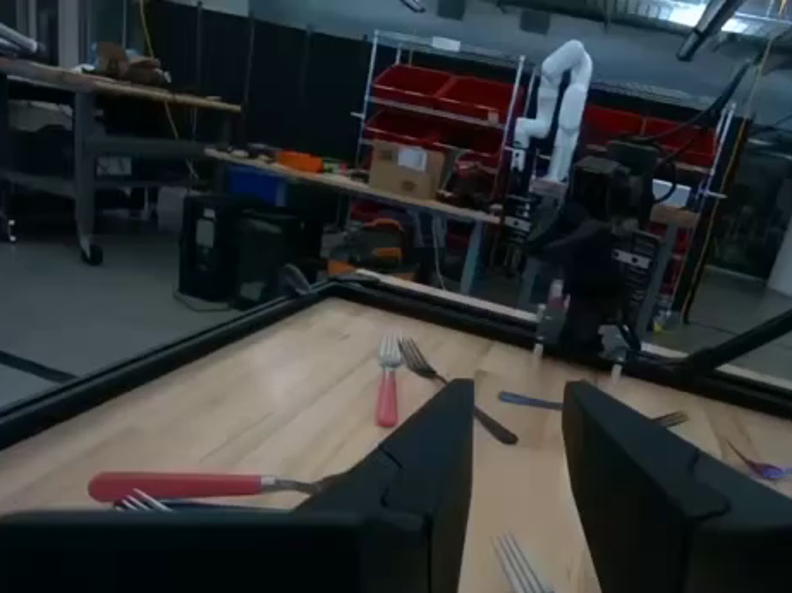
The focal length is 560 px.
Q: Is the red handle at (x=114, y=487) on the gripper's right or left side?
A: left
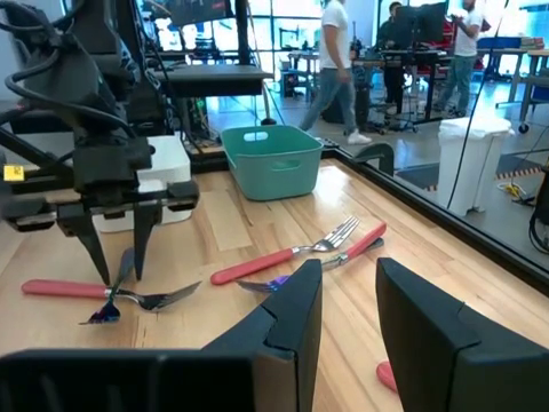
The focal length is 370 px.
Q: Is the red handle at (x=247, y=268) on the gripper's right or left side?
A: left
